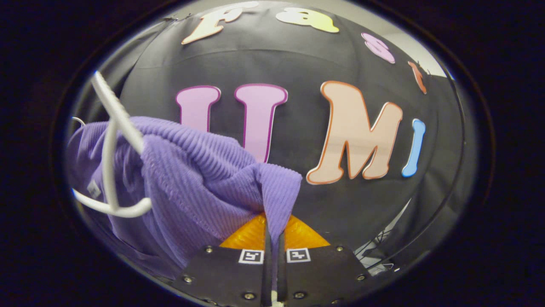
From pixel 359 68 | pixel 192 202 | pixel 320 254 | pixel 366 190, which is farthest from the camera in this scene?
pixel 366 190

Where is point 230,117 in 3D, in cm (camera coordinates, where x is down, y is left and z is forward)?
(-11.1, 10.7, 31.4)

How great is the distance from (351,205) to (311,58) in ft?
1.786

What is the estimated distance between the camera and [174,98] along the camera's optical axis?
284 mm

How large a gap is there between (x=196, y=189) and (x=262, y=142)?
226mm

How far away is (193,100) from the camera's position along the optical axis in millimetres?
291

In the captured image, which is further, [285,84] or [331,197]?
[331,197]

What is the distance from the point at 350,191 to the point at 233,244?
0.412 metres

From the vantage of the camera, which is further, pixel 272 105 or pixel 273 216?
pixel 272 105

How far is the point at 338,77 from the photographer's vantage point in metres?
0.274

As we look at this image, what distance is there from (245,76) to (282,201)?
333mm

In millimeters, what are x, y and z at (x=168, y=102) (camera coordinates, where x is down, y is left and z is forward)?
(-185, 312, 282)

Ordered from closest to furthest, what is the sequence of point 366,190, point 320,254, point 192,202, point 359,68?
1. point 320,254
2. point 192,202
3. point 359,68
4. point 366,190

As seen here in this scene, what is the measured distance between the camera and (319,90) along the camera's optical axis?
0.938 ft

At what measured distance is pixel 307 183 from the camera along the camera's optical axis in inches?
13.98

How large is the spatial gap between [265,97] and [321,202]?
0.369 m

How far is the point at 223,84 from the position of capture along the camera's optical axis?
287 mm

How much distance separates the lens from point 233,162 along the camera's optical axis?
0.456ft

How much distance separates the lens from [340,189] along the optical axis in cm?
37.0

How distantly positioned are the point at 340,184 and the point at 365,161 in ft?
0.357

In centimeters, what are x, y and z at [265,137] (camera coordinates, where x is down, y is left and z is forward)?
(-5.2, 1.8, 32.0)

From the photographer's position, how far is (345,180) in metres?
0.360

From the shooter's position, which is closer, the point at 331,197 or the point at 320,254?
the point at 320,254
